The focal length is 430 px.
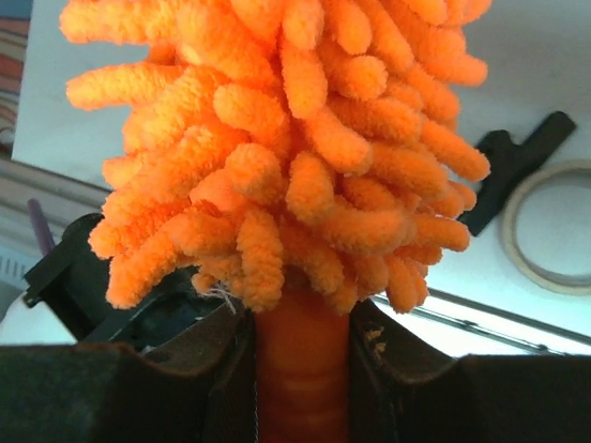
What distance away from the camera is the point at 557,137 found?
11.18 inches

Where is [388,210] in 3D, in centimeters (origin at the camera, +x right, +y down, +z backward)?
(1.9, -0.2, -8.7)

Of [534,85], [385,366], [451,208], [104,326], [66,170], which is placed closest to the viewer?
[385,366]

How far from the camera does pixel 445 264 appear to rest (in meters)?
0.317

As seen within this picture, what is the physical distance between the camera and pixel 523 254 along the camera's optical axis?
297 millimetres

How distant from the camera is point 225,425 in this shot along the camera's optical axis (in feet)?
0.200

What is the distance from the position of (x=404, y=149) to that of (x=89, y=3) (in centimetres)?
6.8

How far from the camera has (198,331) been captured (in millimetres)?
96

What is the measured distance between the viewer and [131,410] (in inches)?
1.45

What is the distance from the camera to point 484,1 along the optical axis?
0.101 meters

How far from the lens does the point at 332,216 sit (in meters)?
0.084

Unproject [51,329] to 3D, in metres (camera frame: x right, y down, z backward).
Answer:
(-0.140, 0.062, -0.245)

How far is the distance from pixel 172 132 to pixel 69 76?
422mm

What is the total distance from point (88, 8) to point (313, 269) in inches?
2.60

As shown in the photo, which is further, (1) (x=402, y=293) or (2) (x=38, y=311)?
(2) (x=38, y=311)

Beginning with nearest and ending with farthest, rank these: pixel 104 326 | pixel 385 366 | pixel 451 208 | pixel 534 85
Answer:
pixel 385 366, pixel 451 208, pixel 104 326, pixel 534 85

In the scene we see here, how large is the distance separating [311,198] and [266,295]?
21 millimetres

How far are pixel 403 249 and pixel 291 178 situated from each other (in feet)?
0.126

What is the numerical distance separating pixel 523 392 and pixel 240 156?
6.1cm

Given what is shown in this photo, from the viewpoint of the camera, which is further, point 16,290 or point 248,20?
point 16,290

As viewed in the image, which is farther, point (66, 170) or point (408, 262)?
point (66, 170)

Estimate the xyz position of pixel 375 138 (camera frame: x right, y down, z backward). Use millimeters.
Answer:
(17, -17, -89)

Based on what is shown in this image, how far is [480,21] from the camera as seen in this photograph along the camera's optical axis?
30.2 centimetres
